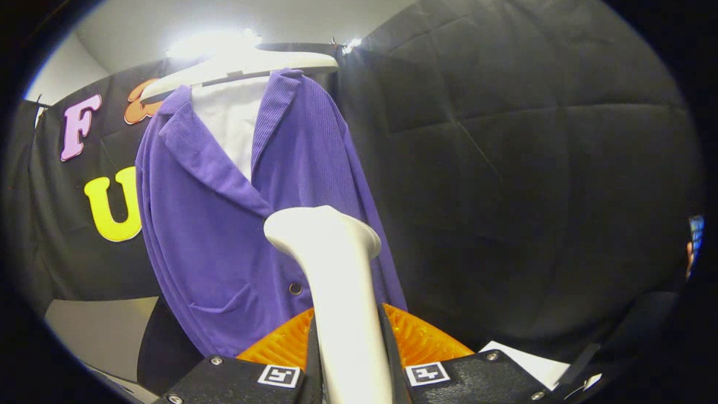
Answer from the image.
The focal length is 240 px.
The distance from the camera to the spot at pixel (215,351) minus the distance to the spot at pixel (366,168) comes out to -833 mm.
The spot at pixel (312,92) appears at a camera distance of 366 mm.
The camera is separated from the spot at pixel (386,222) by 1050 mm.
